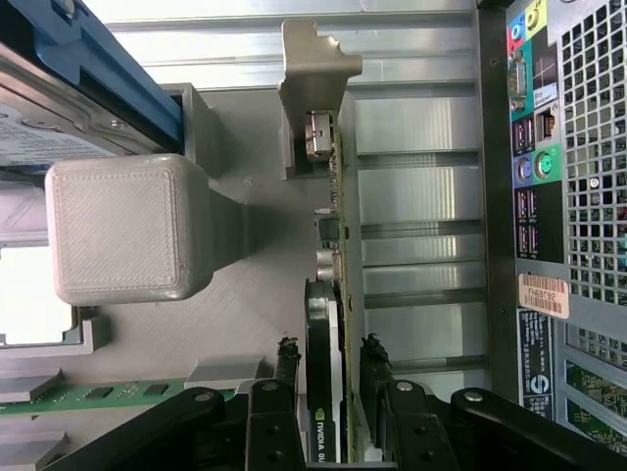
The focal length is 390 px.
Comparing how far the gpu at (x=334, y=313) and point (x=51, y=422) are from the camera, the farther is point (x=51, y=422).
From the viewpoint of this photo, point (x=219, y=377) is 19.8 cm away.
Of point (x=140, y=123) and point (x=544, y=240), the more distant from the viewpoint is point (x=544, y=240).
